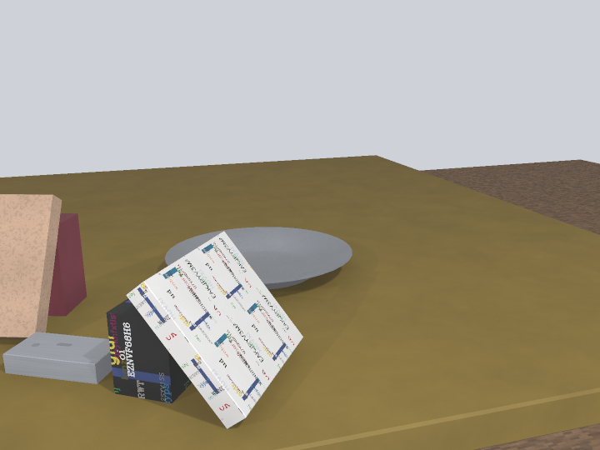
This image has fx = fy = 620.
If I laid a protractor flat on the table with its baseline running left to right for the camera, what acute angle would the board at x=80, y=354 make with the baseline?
13 deg.
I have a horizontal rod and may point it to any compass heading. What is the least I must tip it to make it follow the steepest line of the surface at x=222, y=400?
90 deg.
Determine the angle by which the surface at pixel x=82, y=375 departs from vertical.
0 deg.
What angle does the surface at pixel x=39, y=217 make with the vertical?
29 deg.
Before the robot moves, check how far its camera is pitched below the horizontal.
15 deg.
